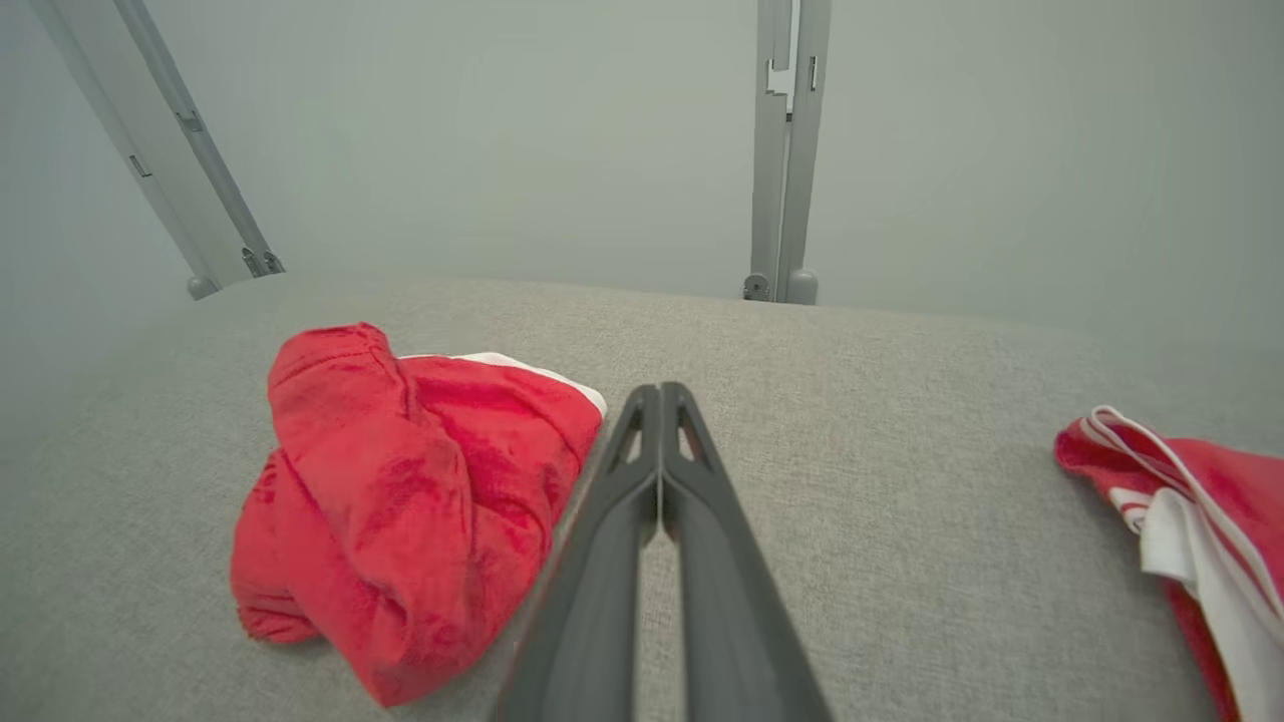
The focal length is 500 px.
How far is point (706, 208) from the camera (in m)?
0.67
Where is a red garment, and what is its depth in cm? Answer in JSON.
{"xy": [412, 489], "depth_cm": 17.8}
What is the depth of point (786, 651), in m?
0.06
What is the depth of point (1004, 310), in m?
0.62
